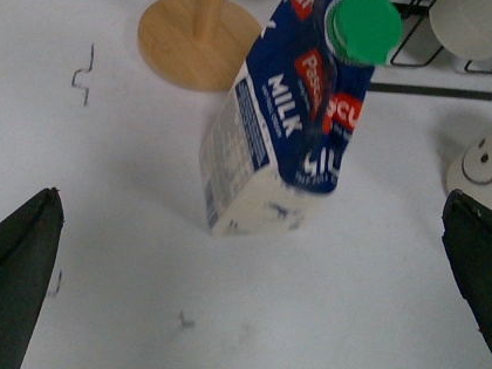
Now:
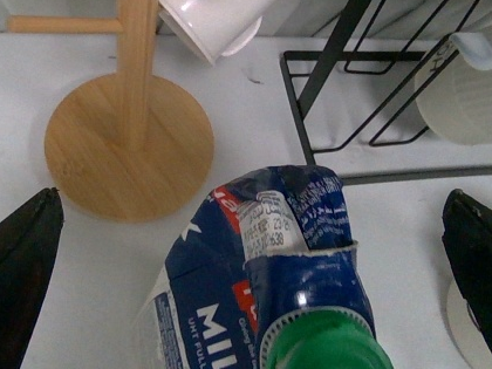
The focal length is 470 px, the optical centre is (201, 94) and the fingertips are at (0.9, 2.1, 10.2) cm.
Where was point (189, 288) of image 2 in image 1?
[262, 69]
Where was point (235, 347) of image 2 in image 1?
[294, 97]
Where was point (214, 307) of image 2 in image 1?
[281, 75]
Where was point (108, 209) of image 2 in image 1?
[185, 77]
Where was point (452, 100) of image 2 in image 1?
[458, 9]
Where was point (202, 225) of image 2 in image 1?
[277, 21]
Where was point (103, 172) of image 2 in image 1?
[182, 53]
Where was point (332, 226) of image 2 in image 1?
out of view
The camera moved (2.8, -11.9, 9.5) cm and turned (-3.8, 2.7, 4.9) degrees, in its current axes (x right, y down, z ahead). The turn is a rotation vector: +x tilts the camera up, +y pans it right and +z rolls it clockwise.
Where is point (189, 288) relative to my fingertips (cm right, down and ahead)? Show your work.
Match in image 1: (262, 69)
Lens distortion: small
With the camera's turn undone = (262, 69) rotated by (3.8, -2.7, -4.9) degrees = (236, 34)
Shift in y = 34 − 288 = -254 px
Pixels from centre = 34 − 94 = -60 px
Depth = (focal length × move down − pixels from centre × move ahead) / shift = (470 × (-11.9) − (-60) × 9.5) / (-254) = (-5593 − (-570)) / (-254) = -5023 / (-254) = 19.8 cm
Right of the camera = (x − centre x) × depth / focal length = (189 − 201) × 19.8 / 470 = -0.5 cm
Down from the camera = (y − centre y) × depth / focal length = (288 − 94) × 19.8 / 470 = 8.2 cm
Offset = (right, down, depth) − fingertips = (-0.5, 8.2, 19.8) − (0.9, 2.1, 10.2) = (-1.4, 6.1, 9.6) cm
Between the fingers? no
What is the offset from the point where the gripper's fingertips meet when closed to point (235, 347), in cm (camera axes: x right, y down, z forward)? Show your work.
Match in image 1: (294, 97)
Lens distortion: small
With the camera's turn undone = (294, 97) rotated by (3.8, -2.7, -4.9) degrees = (270, 59)
Shift in y = 59 − 347 = -288 px
Pixels from centre = 59 − 94 = -35 px
Depth = (focal length × move down − pixels from centre × move ahead) / shift = (470 × (-11.9) − (-35) × 9.5) / (-288) = (-5593 − (-332.5)) / (-288) = -5260.5 / (-288) = 18.3 cm
Right of the camera = (x − centre x) × depth / focal length = (235 − 201) × 18.3 / 470 = 1.3 cm
Down from the camera = (y − centre y) × depth / focal length = (347 − 94) × 18.3 / 470 = 9.9 cm
Offset = (right, down, depth) − fingertips = (1.3, 9.9, 18.3) − (0.9, 2.1, 10.2) = (0.4, 7.8, 8.1) cm
Between the fingers? no
